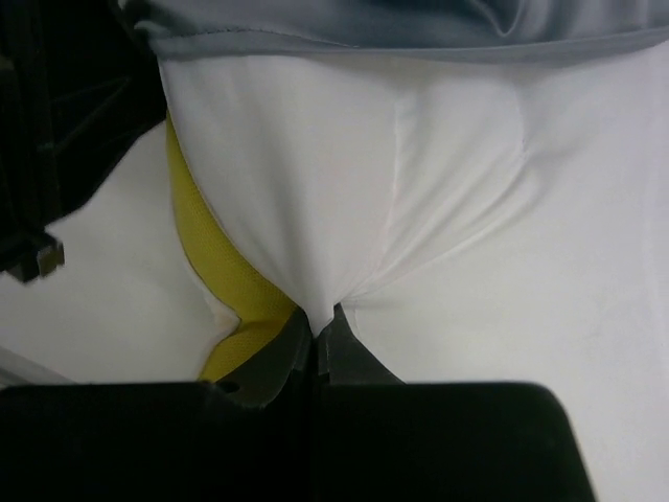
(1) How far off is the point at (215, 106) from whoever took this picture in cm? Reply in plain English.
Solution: The point at (215, 106) appears at a camera distance of 14.8 cm.
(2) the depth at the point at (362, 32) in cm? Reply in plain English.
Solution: Along the camera's viewing axis, the point at (362, 32) is 18.5 cm out.
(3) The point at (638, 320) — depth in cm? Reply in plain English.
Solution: The image puts the point at (638, 320) at a depth of 27.1 cm.
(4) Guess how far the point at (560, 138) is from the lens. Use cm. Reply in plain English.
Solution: Along the camera's viewing axis, the point at (560, 138) is 24.6 cm out.
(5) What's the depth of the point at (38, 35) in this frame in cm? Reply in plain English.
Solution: The point at (38, 35) sits 7.5 cm from the camera.
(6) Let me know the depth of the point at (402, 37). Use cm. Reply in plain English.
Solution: The camera sees the point at (402, 37) at a depth of 19.4 cm.
